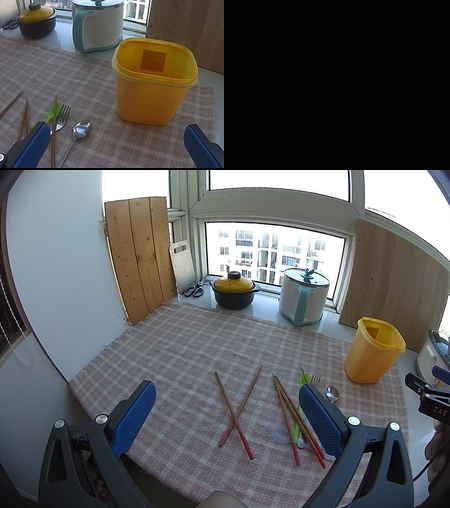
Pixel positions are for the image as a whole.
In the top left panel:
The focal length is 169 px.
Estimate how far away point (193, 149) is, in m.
0.09
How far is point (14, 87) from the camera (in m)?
0.40
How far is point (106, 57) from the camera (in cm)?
51.5
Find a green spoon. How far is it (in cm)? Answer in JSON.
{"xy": [51, 112], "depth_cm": 34.7}
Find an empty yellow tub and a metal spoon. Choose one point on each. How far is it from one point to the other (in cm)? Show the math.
Empty yellow tub: at (154, 84), depth ≈ 24.8 cm
Metal spoon: at (81, 129), depth ≈ 32.0 cm
Difference across the image ≈ 15.8 cm
Depth difference = 32.0 - 24.8 = 7.2 cm
Straight-line distance = √(difference across the image² + depth difference²) = √(15.8² + 7.2²) = 17.4 cm
